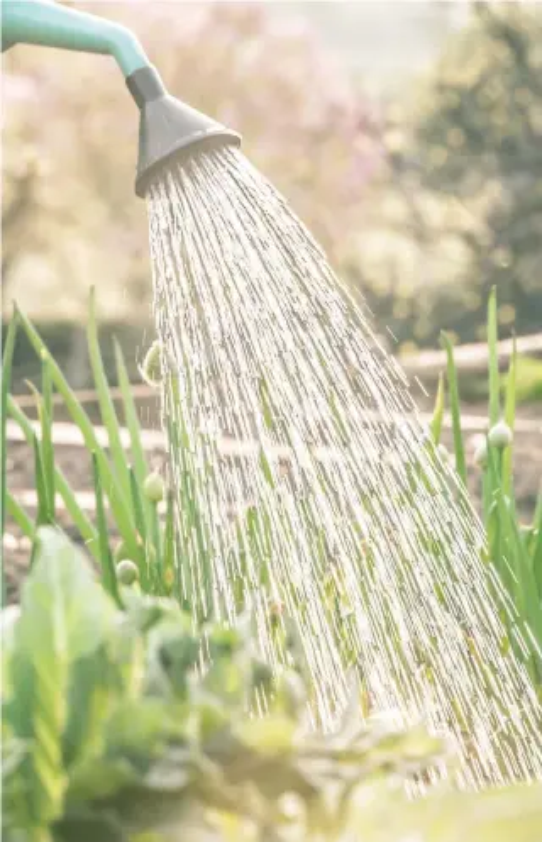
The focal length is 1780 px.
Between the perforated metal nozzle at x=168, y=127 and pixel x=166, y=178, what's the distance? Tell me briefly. A string stretched from the perforated metal nozzle at x=168, y=127 to pixel x=166, y=178 would measure 0.04 meters.
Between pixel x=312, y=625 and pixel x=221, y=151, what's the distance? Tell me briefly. A string stretched from pixel x=312, y=625 to pixel x=221, y=151 would measure 0.44 meters.
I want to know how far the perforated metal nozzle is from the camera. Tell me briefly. The perforated metal nozzle is at a depth of 1.52 meters.
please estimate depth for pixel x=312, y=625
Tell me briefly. The estimated depth of pixel x=312, y=625 from the camera is 1.64 meters.
